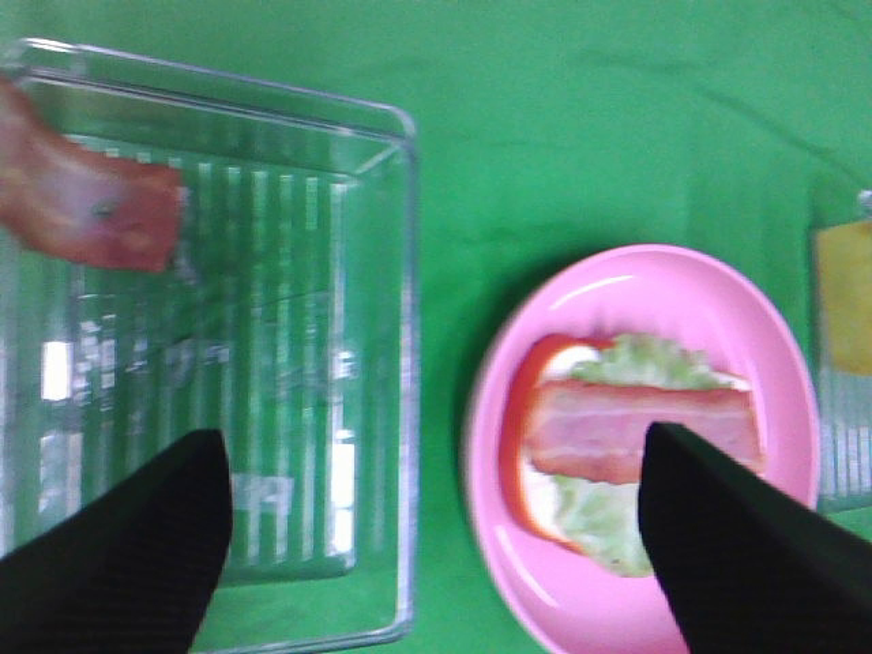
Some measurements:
Which border of the image, right or left, is farther from the bacon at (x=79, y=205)?
right

Someone who gets it wrong says the bacon is on which side of the gripper in the camera view, right or left?
right

